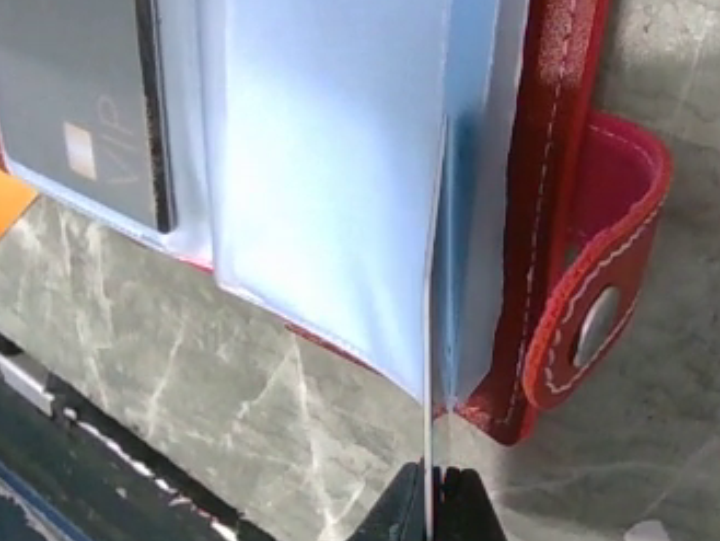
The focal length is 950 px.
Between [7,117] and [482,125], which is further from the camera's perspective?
[7,117]

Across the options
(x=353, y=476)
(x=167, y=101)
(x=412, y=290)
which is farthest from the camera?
(x=353, y=476)

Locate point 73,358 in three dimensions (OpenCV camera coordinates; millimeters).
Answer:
(-82, 26, 286)

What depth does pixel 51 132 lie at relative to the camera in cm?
21.5

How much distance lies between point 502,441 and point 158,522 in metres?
0.157

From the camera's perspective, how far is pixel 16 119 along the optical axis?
222 mm

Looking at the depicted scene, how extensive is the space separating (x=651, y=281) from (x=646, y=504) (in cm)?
4.3

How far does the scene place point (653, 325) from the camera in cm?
14.1

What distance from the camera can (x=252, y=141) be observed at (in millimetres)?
175

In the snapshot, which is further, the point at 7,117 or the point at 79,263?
the point at 79,263

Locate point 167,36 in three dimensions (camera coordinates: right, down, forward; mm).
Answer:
(-34, -41, 180)

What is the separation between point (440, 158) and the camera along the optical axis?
146mm

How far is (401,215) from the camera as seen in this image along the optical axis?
0.514 feet

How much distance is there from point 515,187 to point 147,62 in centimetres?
7.8

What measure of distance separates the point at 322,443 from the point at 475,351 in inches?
2.74

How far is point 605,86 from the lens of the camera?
0.132m

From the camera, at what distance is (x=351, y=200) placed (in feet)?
0.537

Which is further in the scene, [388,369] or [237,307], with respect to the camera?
[237,307]

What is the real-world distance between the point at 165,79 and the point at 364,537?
10.8 centimetres

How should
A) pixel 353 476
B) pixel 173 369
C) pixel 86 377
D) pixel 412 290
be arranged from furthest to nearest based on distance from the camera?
pixel 86 377
pixel 173 369
pixel 353 476
pixel 412 290

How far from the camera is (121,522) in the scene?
310 mm

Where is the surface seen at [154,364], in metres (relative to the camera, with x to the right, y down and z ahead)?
(-0.053, 0.025, 0.254)

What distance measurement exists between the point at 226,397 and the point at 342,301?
73 millimetres
